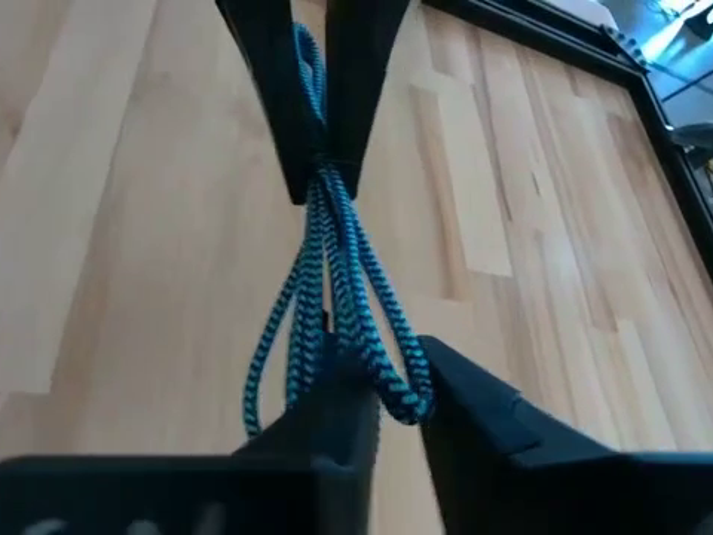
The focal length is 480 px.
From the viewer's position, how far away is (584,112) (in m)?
0.518

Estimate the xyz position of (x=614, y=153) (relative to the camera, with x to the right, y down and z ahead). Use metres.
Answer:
(0.269, -0.119, 0.501)

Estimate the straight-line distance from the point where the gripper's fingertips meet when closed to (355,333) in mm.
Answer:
17

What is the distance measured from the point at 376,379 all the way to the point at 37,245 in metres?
0.215

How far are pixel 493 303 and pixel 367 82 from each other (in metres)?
0.242

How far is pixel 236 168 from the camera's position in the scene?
0.974ft

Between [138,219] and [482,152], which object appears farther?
[482,152]

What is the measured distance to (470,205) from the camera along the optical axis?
0.369m

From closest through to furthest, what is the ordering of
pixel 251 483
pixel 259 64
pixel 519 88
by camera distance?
1. pixel 251 483
2. pixel 259 64
3. pixel 519 88

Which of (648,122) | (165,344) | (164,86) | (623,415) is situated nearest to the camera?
(165,344)

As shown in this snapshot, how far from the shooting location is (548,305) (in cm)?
35.5

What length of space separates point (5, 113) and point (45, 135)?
0.022 metres

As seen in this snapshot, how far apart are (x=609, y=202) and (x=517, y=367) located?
0.230 m

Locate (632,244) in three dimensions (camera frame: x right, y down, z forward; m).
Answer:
(0.252, -0.021, 0.438)

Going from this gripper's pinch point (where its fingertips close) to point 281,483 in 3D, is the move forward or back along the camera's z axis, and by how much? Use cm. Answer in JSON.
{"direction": "back", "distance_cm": 7.4}

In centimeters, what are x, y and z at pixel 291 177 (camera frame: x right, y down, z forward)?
(-1.7, -2.4, 13.0)

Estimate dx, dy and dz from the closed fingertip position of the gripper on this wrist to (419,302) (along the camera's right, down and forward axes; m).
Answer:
(0.030, 0.003, 0.197)

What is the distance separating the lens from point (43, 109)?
0.862ft

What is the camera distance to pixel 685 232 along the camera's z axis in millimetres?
487

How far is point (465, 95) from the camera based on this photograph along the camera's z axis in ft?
1.434

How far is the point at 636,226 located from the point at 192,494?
1.658 feet

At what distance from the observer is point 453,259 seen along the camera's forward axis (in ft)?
1.103

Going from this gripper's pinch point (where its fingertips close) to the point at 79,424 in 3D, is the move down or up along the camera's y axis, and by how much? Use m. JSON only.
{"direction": "down", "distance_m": 0.047}

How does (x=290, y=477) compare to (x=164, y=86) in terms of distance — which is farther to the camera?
(x=164, y=86)

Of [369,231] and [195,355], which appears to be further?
[369,231]

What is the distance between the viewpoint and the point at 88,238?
240mm

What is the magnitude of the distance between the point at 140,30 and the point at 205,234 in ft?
0.520
